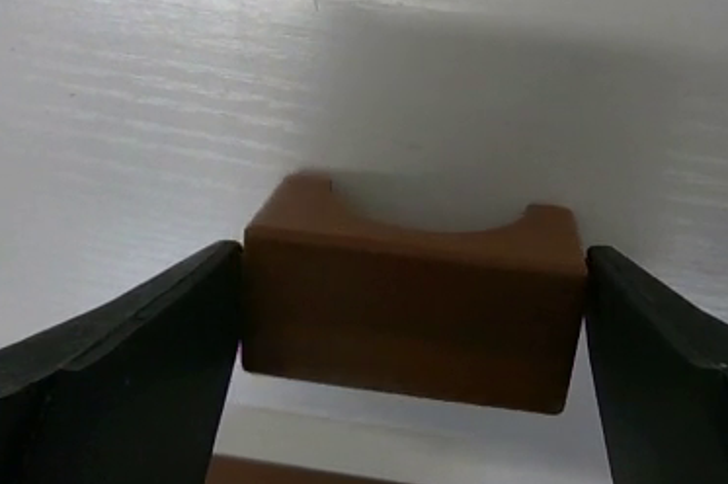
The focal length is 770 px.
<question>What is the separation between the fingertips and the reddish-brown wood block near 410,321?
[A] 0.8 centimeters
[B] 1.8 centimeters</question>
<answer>[B] 1.8 centimeters</answer>
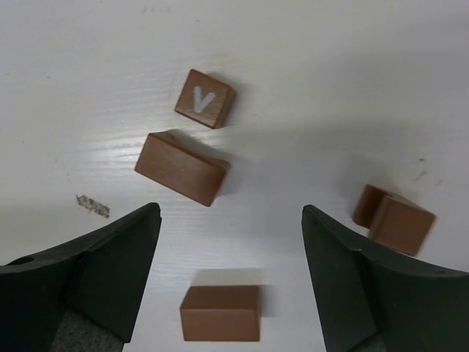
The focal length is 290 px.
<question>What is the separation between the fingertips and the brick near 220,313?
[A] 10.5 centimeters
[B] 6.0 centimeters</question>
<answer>[A] 10.5 centimeters</answer>
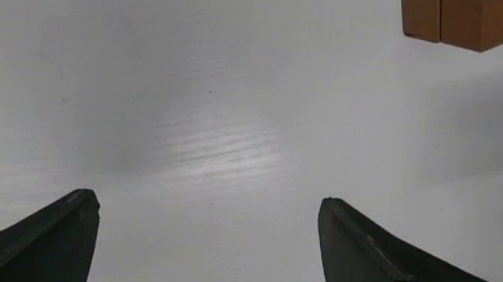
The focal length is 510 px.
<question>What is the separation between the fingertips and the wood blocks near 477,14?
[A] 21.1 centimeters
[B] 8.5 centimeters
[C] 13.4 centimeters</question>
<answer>[A] 21.1 centimeters</answer>
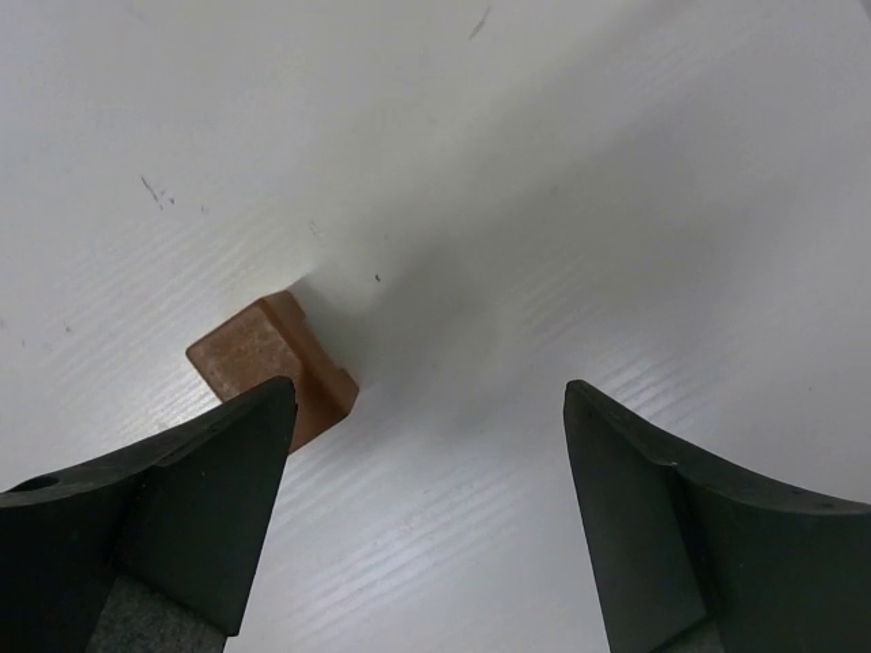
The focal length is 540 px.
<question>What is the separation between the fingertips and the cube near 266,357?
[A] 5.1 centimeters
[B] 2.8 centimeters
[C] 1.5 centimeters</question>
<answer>[A] 5.1 centimeters</answer>
